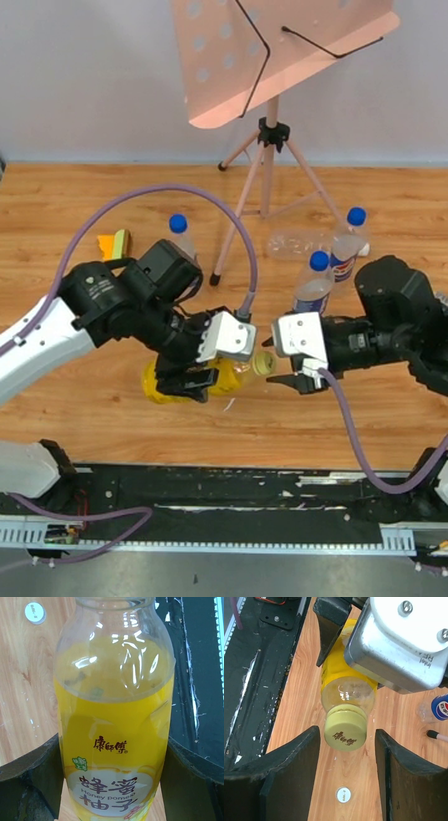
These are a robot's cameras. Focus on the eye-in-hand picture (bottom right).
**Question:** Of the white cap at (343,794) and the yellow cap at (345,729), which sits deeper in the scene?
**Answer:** the white cap

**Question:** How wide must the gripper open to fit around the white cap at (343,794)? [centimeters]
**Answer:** approximately 3.1 centimeters

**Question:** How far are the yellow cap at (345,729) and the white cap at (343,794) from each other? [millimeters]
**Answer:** approximately 313 millimeters

